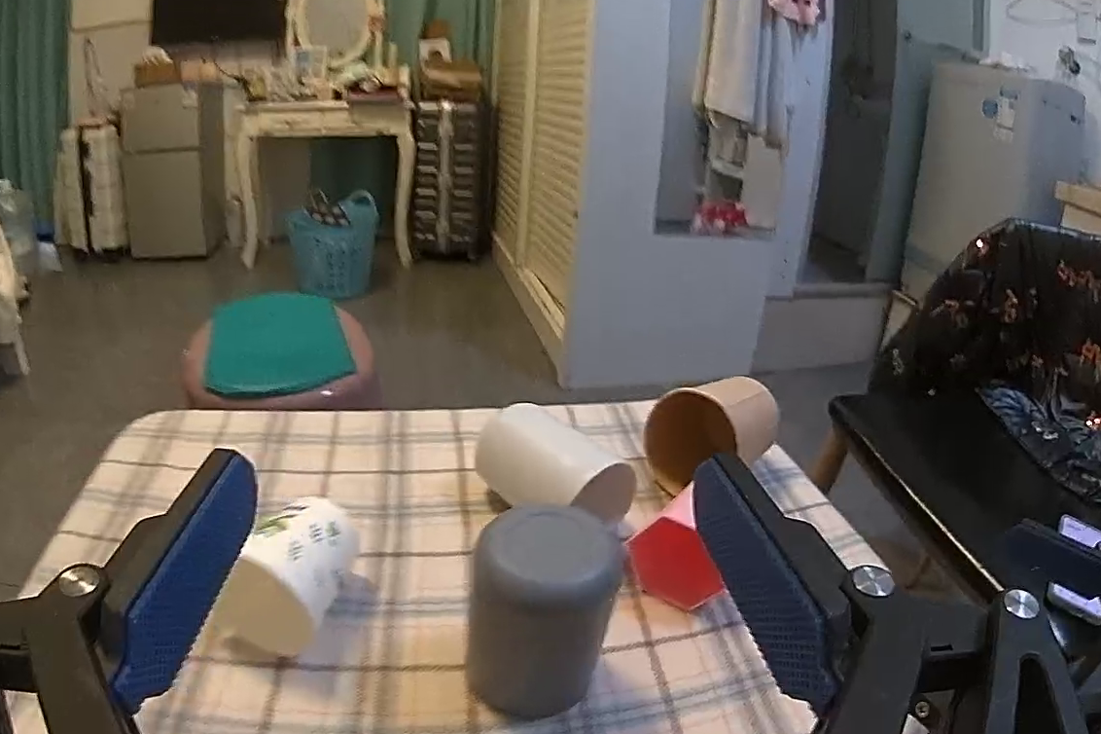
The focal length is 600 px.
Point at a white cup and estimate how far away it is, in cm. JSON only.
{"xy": [535, 459], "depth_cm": 37.5}
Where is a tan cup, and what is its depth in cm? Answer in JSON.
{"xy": [729, 416], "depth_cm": 38.6}
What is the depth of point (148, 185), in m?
2.405
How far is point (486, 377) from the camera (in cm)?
170.2
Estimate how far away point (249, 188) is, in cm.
248.6
